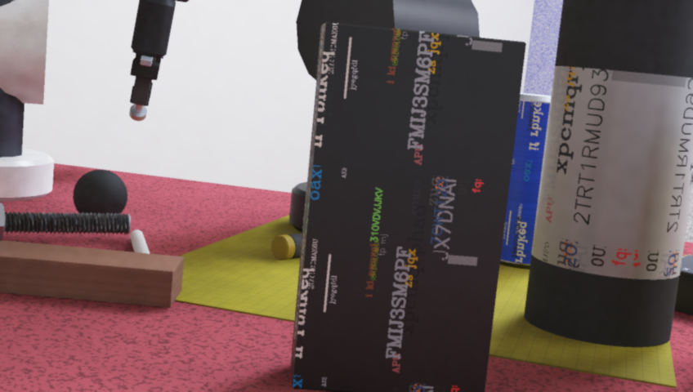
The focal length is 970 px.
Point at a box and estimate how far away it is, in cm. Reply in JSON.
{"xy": [404, 209], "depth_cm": 42.7}
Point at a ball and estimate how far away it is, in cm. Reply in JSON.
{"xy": [100, 193], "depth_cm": 76.0}
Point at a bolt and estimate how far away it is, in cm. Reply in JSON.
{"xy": [63, 222], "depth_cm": 69.5}
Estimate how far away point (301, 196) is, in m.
0.812
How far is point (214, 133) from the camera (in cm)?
412.2
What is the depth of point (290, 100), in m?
4.282
